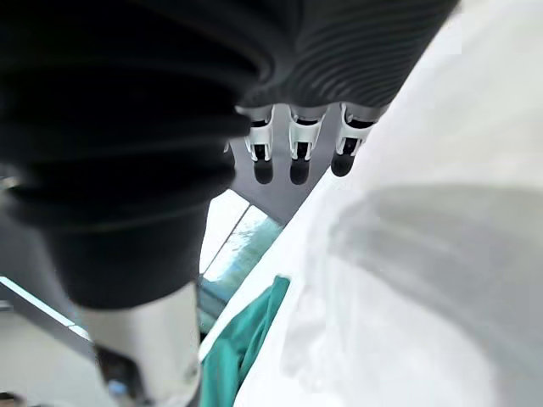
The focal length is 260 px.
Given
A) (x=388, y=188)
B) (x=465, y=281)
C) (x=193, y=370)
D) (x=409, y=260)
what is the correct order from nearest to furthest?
(x=193, y=370) < (x=465, y=281) < (x=409, y=260) < (x=388, y=188)

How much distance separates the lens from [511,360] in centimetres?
9.1

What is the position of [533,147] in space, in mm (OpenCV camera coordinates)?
(134, -33, 126)

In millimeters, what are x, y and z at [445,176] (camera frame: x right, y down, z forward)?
(125, -26, 177)

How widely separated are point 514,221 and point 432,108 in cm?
17.4

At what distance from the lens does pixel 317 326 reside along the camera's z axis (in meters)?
0.238

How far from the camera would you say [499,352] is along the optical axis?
0.316ft

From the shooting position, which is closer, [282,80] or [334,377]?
[282,80]

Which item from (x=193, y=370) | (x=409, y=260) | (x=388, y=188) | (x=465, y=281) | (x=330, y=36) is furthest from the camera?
(x=388, y=188)

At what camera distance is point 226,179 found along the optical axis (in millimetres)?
66

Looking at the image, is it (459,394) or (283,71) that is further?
(459,394)

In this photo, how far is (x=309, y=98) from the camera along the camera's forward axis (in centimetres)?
8.4

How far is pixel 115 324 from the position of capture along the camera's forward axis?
67mm

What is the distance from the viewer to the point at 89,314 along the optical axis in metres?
0.066

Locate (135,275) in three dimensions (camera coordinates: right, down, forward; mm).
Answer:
(-32, 15, 63)

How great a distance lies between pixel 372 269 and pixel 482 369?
0.342 ft

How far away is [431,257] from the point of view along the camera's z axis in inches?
5.97

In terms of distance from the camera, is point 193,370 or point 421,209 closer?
point 193,370

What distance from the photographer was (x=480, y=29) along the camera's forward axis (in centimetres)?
23.9

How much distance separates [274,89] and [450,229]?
0.135 meters

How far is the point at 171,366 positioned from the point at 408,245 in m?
0.161

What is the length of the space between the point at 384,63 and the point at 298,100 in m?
0.027

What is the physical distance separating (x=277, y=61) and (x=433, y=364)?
14.2 centimetres
